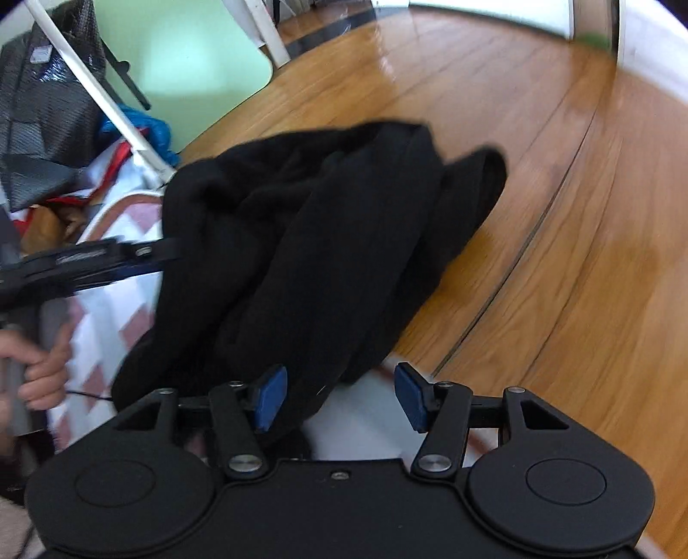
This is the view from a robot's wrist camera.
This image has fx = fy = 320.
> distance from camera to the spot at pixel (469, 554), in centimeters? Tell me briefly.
The spot at pixel (469, 554) has a depth from the camera of 3 cm.
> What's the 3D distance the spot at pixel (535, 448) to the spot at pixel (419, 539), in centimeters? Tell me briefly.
Between the spot at pixel (535, 448) and the spot at pixel (419, 539), the distance is 3 cm.
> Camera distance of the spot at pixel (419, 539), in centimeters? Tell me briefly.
The estimated depth of the spot at pixel (419, 539) from the camera is 4 cm.
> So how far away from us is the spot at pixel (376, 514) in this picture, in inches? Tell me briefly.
The depth of the spot at pixel (376, 514) is 2 in.
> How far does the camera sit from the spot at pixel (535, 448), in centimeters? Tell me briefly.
From the viewpoint of this photo, the spot at pixel (535, 448) is 5 cm away.
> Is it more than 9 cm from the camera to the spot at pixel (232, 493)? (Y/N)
N
